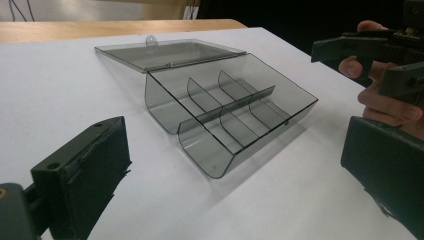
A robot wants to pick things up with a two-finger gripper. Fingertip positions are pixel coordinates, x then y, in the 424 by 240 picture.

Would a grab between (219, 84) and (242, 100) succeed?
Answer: No

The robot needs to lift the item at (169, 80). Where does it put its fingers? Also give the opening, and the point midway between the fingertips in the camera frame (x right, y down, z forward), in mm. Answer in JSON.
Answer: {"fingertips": [[183, 99], [211, 90]], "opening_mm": 49, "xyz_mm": [-17, -31, 266]}

